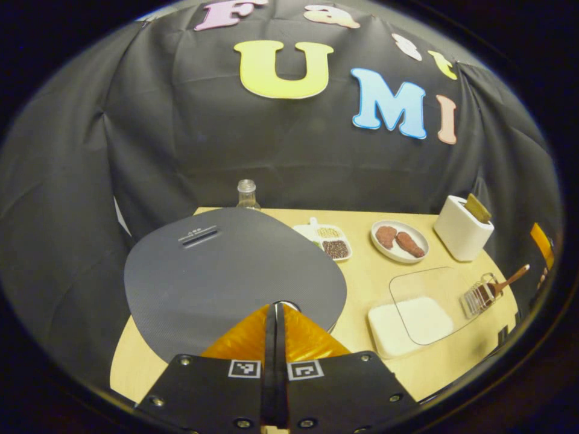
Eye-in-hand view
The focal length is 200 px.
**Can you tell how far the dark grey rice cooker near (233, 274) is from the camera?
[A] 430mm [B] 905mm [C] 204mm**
C

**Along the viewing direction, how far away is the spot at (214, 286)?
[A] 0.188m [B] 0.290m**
A

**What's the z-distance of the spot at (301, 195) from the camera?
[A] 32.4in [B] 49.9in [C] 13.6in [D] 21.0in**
A

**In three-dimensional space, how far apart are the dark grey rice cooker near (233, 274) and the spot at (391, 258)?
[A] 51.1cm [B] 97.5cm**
A

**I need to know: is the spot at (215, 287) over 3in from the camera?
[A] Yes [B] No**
A

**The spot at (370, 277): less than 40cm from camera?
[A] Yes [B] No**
B

